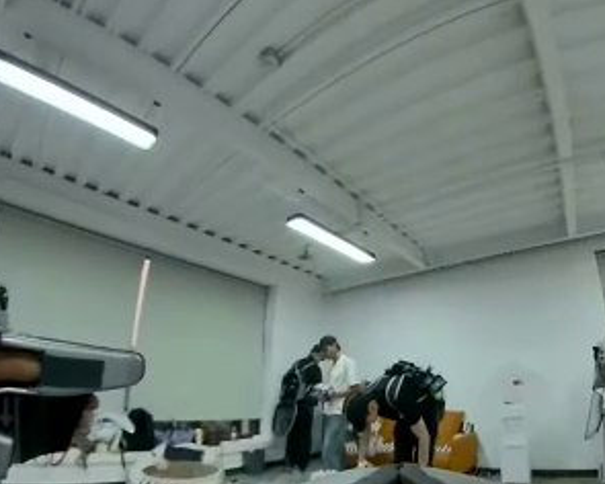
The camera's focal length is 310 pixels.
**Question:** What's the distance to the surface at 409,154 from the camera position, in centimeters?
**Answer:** 240.9cm

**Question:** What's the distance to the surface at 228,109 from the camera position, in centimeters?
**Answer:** 222.5cm

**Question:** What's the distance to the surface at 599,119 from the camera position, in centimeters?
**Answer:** 156.0cm

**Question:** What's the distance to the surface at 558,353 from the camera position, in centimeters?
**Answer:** 231.8cm

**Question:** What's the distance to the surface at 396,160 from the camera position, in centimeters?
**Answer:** 250.5cm

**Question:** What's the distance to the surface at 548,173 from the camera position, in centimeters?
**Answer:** 217.3cm

